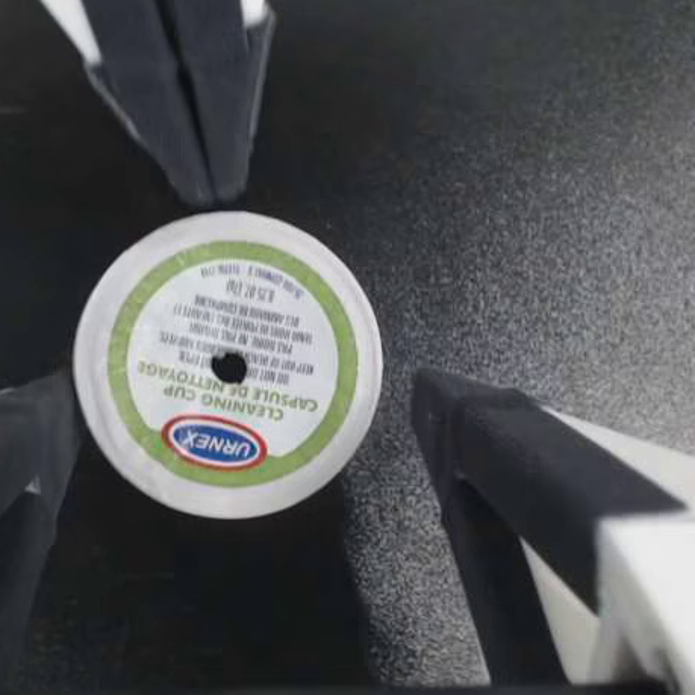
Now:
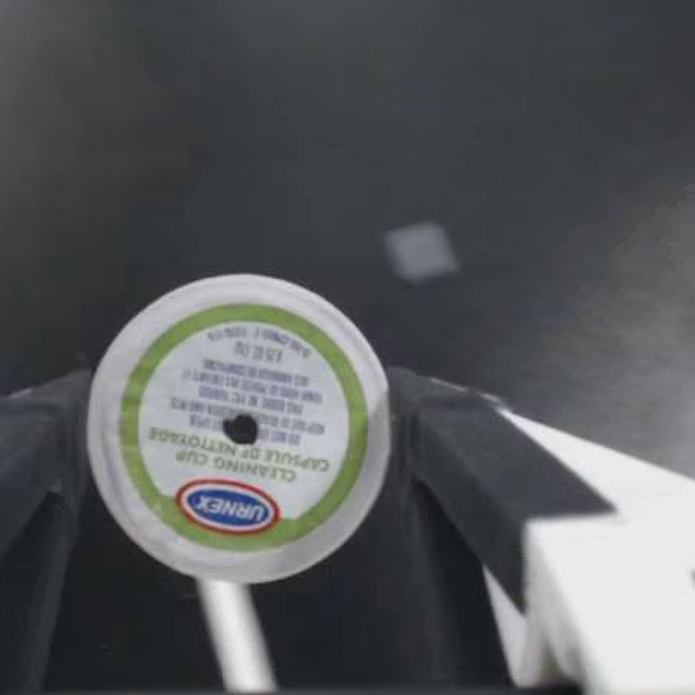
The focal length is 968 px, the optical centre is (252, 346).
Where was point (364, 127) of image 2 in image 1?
out of view
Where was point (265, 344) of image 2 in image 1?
moved
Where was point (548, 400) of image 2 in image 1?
[568, 139]
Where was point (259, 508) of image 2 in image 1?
moved
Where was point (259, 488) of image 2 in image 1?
moved
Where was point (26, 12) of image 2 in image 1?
out of view
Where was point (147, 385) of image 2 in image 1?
moved
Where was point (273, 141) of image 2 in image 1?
out of view
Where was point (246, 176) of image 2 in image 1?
out of view
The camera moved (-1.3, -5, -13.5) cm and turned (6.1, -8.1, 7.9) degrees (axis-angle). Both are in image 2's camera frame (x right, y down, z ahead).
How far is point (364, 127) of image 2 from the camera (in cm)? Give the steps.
In image 1: out of view, so can't triangulate
Depth ≈ 36.1 cm
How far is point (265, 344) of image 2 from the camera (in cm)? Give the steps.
In image 1: it moved, so can't triangulate
Depth ≈ 13.0 cm
